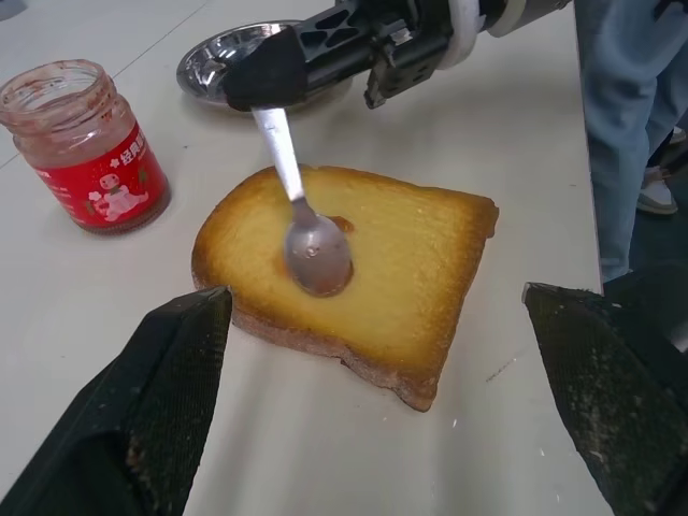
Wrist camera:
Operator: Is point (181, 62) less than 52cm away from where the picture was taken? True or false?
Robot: true
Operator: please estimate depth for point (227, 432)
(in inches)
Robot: 6.6in
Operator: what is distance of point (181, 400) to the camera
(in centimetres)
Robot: 7.0cm
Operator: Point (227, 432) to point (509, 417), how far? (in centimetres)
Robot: 11.1cm
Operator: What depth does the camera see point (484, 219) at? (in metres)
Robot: 0.208m
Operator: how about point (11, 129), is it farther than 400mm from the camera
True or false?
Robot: false
